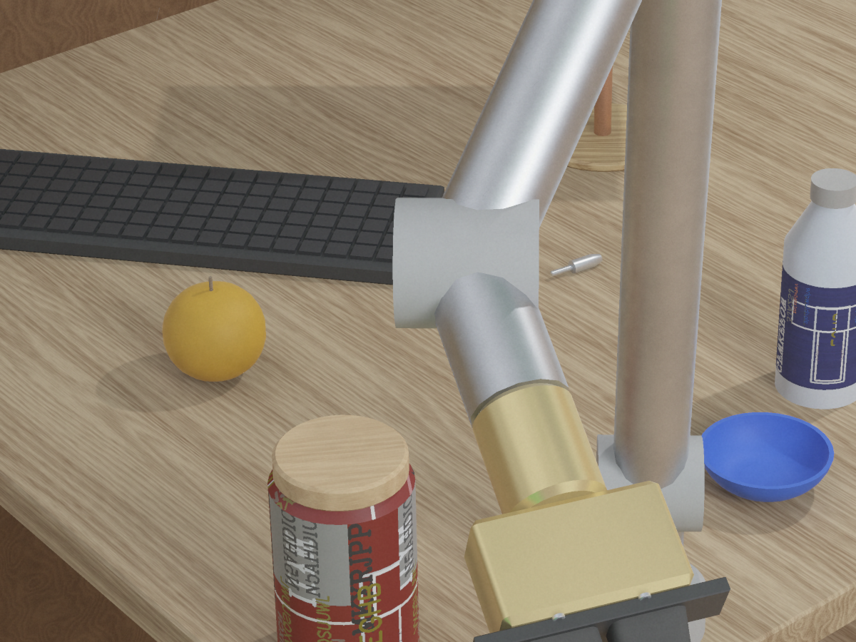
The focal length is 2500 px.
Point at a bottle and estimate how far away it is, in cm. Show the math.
Position in the image: (819, 297)
Edge pixels: (815, 172), (815, 408)
Apparent span = 408 - 172 = 236 px
True span ≈ 16.0 cm
Depth = focal length × true span / apparent span = 2500 × 16.0 / 236 = 169.5 cm
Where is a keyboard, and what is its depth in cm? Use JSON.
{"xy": [201, 215], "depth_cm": 184.3}
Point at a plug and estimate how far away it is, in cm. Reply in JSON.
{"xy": [579, 264], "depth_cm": 179.1}
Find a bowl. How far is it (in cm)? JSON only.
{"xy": [766, 456], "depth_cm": 158.9}
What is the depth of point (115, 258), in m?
1.821
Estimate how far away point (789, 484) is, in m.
1.527
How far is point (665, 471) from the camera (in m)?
1.359
